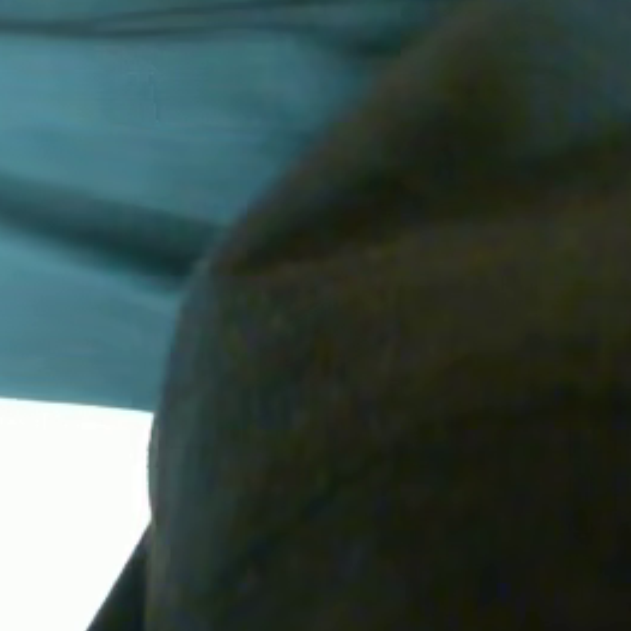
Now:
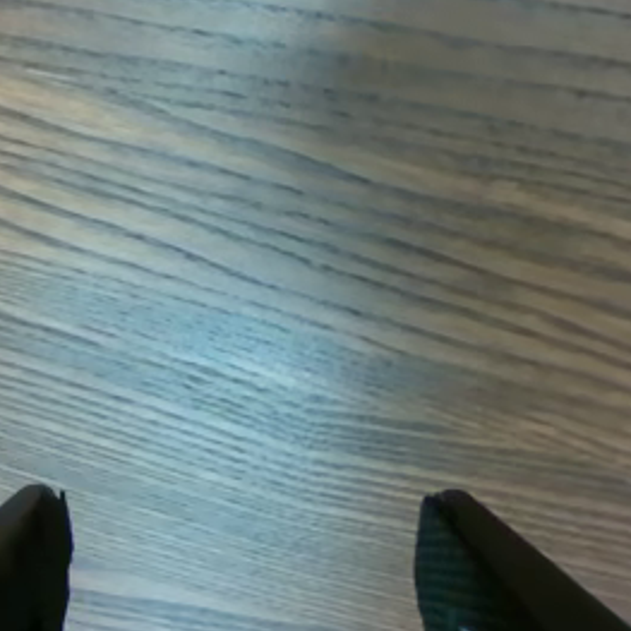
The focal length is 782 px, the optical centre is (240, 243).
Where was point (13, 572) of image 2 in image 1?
on the gripper
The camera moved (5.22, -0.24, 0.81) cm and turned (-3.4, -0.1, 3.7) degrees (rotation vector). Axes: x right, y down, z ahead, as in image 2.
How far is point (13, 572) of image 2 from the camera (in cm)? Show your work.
Same point in image 1: it moves with the camera, so can't triangulate
Depth ~ 7.5 cm
